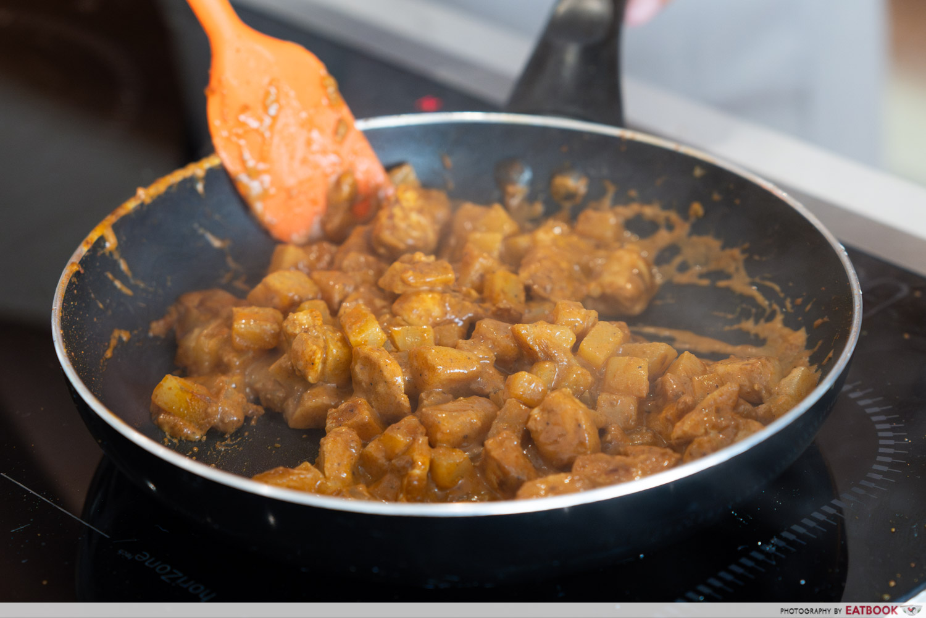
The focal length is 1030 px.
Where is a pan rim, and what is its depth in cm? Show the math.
Position in the image: (468, 506)
Endpoints: (68, 378), (857, 311)
Size in the image = √((857 - 68)² + (378 - 311)²) = 792 px
Real size ≈ 23.0 cm
Depth = focal length · real size / size in the image = 1030 · 23.0 / 792 = 29.9 cm
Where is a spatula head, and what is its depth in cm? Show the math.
Position in the image: (286, 135)
Endpoints: (233, 40), (358, 216)
Size in the image = √((358 - 233)² + (216 - 40)²) = 216 px
Real size ≈ 9.6 cm
Depth = focal length · real size / size in the image = 1030 · 9.6 / 216 = 45.8 cm
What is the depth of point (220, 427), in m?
0.387
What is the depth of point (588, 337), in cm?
39.9
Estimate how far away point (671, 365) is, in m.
0.395
